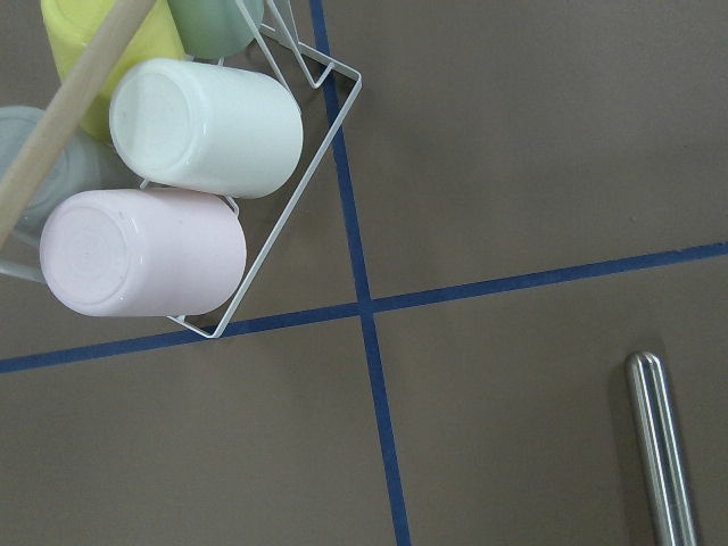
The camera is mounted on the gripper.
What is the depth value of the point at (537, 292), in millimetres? 385 millimetres
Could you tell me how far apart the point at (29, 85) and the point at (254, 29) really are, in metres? 0.236 metres
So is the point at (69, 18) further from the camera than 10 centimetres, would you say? yes
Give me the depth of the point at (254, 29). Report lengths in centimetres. 29.6 centimetres
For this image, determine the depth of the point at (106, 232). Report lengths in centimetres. 23.3 centimetres
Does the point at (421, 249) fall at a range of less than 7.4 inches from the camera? no
